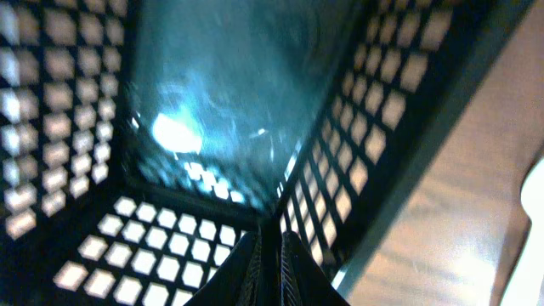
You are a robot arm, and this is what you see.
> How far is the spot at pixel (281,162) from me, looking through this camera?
16.6 centimeters
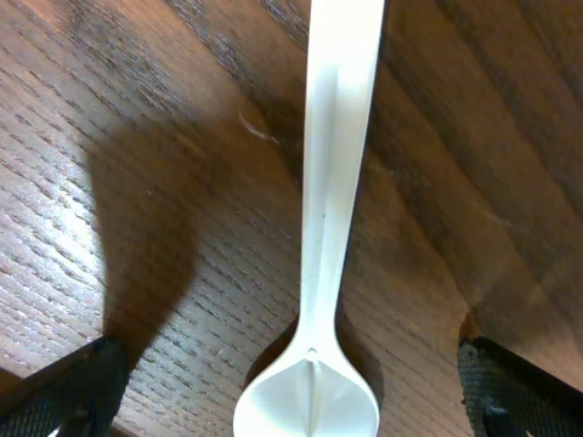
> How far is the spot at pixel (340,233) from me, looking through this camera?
8.4 centimeters
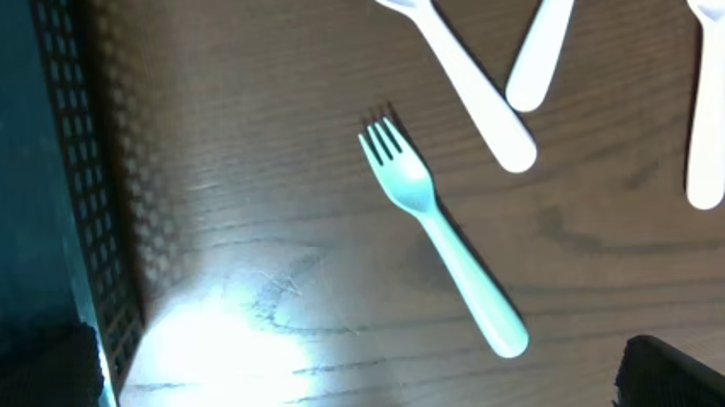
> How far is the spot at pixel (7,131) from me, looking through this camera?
28.0 centimeters
